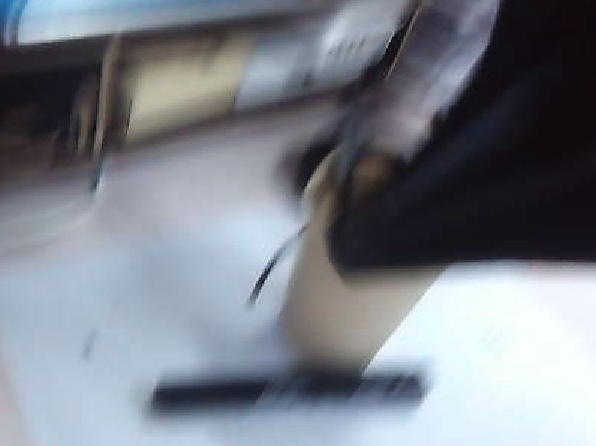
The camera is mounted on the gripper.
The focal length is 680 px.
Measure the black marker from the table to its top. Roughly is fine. ~2 cm
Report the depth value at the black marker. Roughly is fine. ~34 cm
